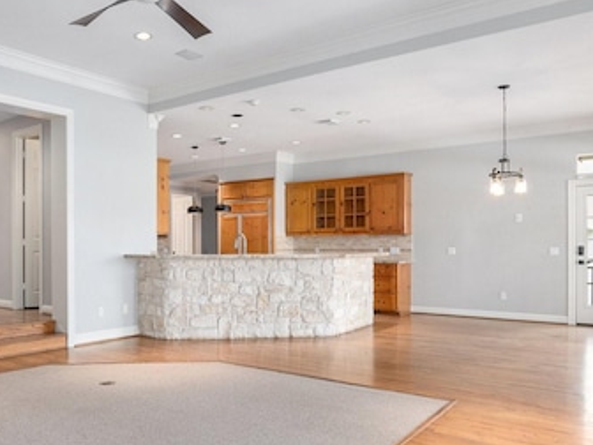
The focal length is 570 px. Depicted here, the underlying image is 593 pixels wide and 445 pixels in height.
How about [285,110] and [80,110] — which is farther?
[285,110]

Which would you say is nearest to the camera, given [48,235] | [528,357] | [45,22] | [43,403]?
[43,403]

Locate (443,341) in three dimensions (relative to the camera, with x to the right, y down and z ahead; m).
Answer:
(1.65, 1.37, 6.72)

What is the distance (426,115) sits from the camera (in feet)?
25.6

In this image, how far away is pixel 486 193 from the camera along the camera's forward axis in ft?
30.2

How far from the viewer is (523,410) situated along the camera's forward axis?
394 centimetres

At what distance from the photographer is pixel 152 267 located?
648cm

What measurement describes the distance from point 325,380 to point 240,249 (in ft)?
19.4

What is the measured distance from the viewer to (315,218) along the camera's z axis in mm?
10545

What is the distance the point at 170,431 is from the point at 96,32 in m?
3.51

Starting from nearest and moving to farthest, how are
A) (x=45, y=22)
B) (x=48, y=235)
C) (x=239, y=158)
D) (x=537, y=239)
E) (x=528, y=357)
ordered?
1. (x=45, y=22)
2. (x=528, y=357)
3. (x=48, y=235)
4. (x=537, y=239)
5. (x=239, y=158)

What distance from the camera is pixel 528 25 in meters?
4.60

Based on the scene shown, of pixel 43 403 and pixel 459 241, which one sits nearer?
pixel 43 403

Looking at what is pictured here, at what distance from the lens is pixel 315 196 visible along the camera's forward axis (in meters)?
10.6

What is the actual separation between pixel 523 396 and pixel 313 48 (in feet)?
11.4

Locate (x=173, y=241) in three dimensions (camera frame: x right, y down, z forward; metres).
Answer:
(-3.32, 0.51, 14.85)

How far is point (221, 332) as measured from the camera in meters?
6.53

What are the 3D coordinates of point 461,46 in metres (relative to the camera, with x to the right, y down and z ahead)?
(1.33, -1.44, 4.99)

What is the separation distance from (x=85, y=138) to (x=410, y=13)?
11.5 ft

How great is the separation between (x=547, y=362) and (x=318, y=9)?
381 cm

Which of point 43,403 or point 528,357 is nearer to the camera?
point 43,403

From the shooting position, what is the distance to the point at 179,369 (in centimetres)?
486

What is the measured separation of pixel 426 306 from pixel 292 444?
22.6 feet
